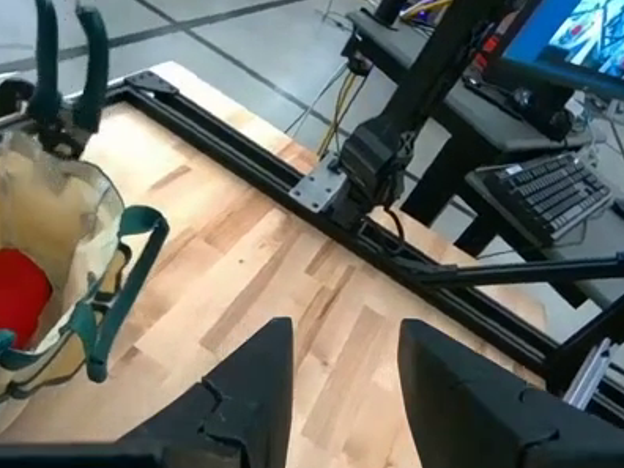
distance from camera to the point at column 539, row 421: 63 mm
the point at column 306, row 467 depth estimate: 465 mm
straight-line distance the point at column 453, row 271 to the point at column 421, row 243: 117 mm
